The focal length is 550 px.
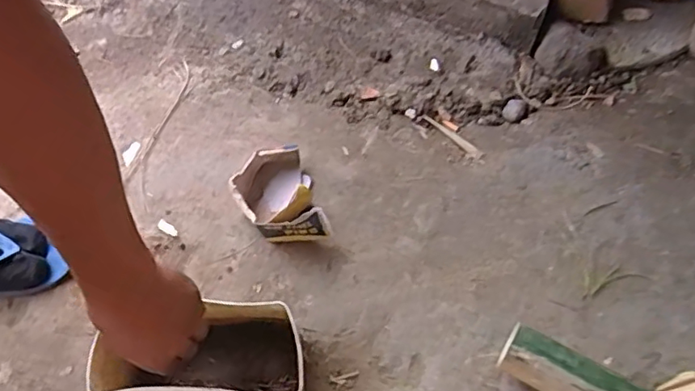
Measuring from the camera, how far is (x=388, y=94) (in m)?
0.875

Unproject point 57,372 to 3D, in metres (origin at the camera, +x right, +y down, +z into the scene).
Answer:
(-0.328, 0.200, 0.626)

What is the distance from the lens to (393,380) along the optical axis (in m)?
0.621

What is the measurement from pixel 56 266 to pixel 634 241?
73.9cm

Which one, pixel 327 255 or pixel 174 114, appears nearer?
pixel 327 255

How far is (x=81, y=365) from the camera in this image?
2.065 ft

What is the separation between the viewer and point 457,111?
0.870 m

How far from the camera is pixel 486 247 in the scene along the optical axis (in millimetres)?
710

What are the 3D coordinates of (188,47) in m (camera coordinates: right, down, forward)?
(-0.265, -0.248, 0.923)

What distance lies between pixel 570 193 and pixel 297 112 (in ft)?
1.342

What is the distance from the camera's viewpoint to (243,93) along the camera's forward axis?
866 mm

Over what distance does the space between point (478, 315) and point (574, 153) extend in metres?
0.310

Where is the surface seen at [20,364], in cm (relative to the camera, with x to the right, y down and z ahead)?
(-37.5, 19.4, 63.4)

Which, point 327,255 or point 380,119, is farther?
point 380,119

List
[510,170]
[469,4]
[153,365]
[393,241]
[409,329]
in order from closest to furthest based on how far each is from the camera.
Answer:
[153,365] → [409,329] → [393,241] → [510,170] → [469,4]

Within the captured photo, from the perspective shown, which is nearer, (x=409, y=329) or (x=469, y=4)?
(x=409, y=329)

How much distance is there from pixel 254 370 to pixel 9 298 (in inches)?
12.81

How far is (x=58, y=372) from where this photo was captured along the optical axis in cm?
62.6

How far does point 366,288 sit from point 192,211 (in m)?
0.257

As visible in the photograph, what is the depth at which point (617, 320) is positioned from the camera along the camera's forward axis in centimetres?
65.8

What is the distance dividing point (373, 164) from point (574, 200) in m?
0.279

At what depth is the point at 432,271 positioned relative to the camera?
27.20 inches

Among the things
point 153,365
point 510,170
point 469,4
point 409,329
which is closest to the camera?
point 153,365
